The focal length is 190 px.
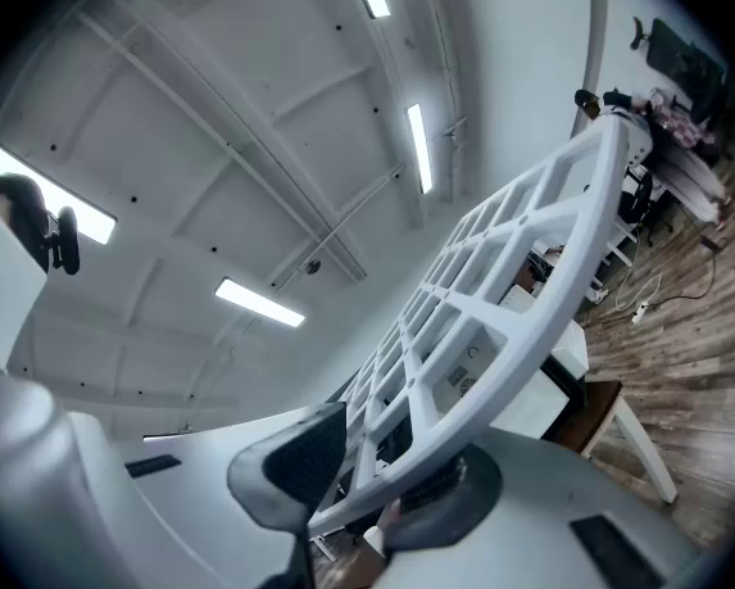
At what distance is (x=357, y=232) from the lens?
2.88 meters

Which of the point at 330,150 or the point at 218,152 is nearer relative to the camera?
the point at 218,152

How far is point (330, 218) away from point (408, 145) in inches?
54.87

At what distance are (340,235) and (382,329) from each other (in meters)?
1.62

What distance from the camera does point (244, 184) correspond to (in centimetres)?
164.8

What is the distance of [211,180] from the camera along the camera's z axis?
1.35 m

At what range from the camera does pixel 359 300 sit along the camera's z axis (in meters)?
3.45

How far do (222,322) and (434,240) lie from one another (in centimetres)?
371.7

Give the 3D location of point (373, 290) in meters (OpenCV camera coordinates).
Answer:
(0.113, -0.069, 3.427)

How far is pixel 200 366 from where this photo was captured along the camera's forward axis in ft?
8.16

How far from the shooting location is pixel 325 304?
11.745 feet

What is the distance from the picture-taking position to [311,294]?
3.17 m

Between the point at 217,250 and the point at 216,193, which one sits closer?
the point at 216,193

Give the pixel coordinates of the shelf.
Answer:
(513, 298)

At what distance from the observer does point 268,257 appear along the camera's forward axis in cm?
238.2

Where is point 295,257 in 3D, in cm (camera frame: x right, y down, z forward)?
(-98.0, -51.5, 255.3)

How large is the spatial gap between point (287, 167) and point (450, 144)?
92.94 inches

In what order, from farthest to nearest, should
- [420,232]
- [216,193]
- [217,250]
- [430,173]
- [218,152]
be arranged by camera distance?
1. [420,232]
2. [430,173]
3. [217,250]
4. [216,193]
5. [218,152]
